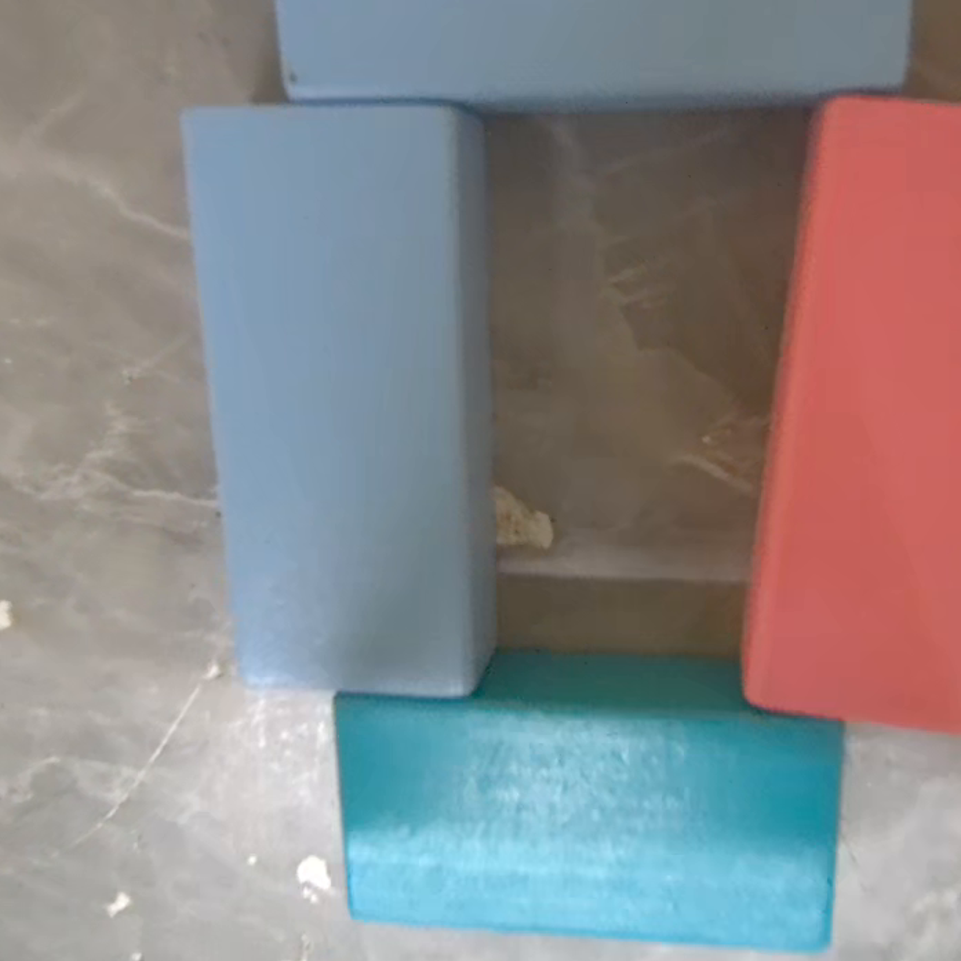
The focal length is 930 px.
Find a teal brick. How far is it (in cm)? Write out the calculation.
Pixel: (588, 814)
Endpoints: (339, 780), (838, 810)
Span in pixels = √((838 − 339)² + (810 − 780)²) = 500 px
Actual span ≈ 5.9 cm
Depth = focal length × actual span / span in pixels = 930 × 5.9 / 500 = 11.0 cm
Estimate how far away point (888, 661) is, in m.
0.102
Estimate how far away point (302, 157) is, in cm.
9.5
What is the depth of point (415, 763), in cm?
11.0
